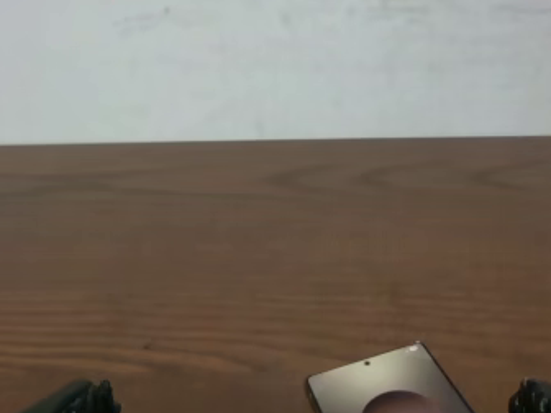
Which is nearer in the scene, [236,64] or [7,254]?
[7,254]

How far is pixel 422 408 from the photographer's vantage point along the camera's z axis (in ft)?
0.923

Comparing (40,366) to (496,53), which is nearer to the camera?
(40,366)

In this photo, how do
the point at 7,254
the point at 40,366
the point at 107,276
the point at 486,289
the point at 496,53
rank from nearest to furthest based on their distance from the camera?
the point at 40,366
the point at 486,289
the point at 107,276
the point at 7,254
the point at 496,53

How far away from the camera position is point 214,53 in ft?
1.910

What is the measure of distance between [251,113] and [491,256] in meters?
0.324

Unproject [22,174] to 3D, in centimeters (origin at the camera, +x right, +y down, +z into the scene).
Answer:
(-25.9, -3.2, 56.7)

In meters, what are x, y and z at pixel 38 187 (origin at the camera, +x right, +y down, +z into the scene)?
(-0.231, -0.018, 0.539)

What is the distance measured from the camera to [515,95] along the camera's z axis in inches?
23.03

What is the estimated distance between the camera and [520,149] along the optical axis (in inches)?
21.48

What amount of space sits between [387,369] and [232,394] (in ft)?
0.296

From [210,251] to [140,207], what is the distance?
103 millimetres

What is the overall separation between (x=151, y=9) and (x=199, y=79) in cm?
8.4

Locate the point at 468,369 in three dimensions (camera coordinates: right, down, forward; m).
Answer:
(0.114, 0.096, 0.303)

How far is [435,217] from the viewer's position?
17.57 inches

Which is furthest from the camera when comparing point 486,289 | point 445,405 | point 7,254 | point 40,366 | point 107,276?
point 7,254

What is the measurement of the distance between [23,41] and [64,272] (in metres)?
0.304

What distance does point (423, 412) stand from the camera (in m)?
0.279

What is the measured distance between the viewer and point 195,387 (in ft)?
1.007

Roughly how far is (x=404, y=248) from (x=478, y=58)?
0.275 metres

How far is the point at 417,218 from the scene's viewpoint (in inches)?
17.54

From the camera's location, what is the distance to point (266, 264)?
40.4 cm

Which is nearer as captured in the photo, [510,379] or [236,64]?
[510,379]
